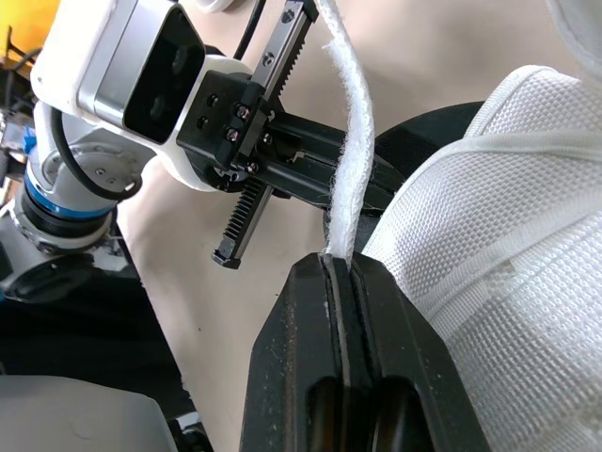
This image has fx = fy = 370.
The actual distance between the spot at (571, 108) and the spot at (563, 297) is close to 5.7 centimetres.
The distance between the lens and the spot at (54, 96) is 12.2 centimetres.
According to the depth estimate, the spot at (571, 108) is 9.9 centimetres from the camera.
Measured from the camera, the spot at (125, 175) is 22.4 centimetres away.
